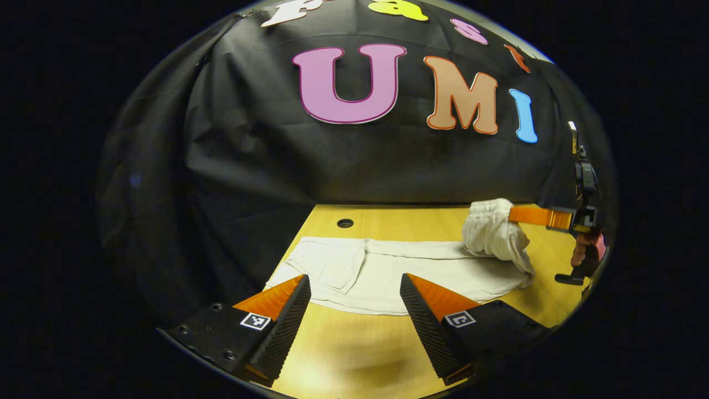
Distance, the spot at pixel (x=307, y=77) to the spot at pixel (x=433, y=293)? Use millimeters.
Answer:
Roughly 594 mm in a straight line.
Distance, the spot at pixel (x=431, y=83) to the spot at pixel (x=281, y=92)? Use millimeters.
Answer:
Roughly 449 mm in a straight line.
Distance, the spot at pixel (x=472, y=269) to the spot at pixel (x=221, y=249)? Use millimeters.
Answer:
Roughly 781 mm in a straight line.
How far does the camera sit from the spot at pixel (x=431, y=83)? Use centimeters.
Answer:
I'd estimate 37 cm.
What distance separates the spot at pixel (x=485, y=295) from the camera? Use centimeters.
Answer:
Roughly 22 cm from the viewpoint.
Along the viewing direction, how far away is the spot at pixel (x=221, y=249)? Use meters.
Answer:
The depth is 0.50 m.
